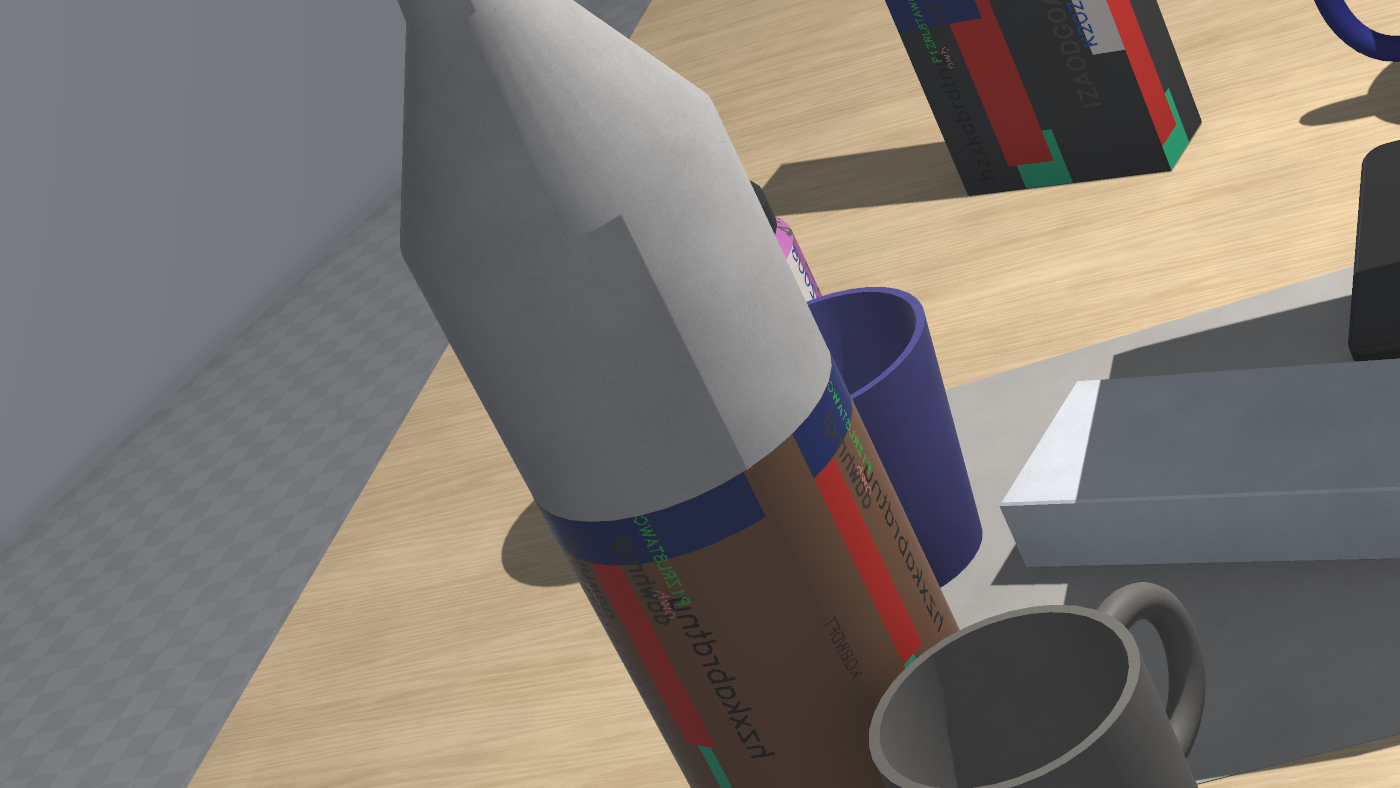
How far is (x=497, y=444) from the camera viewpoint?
111.5cm

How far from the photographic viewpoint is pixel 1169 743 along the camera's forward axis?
68.2 centimetres

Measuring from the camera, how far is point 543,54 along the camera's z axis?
650mm

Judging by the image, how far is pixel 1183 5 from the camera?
47.10 inches

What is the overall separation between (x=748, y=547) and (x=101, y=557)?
2.551m

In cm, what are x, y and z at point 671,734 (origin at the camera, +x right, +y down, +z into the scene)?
(-0.8, 9.3, 73.9)

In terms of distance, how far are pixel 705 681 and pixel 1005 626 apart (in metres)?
0.081

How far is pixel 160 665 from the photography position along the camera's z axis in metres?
2.849

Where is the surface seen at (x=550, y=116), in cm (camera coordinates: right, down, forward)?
(-3.6, -6.7, 64.8)

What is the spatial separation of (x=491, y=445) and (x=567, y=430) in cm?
44.4

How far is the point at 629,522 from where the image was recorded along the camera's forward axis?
2.256 feet

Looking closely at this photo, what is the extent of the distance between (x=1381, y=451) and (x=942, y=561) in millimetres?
153

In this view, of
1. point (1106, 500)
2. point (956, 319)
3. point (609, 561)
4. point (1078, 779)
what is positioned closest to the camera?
point (1078, 779)

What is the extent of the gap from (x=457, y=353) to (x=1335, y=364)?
309mm

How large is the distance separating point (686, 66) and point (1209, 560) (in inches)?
24.25

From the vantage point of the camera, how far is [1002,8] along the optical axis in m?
1.059

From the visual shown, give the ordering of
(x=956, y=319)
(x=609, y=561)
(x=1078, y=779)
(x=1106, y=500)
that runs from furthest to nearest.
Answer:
(x=956, y=319) > (x=1106, y=500) > (x=609, y=561) > (x=1078, y=779)

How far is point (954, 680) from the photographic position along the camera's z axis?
2.366 feet

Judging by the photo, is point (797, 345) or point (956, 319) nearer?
point (797, 345)

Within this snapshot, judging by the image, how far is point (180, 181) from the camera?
3467 millimetres

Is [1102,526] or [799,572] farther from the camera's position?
[1102,526]

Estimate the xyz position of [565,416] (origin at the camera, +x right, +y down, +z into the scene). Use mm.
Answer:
(-34, 6, 673)
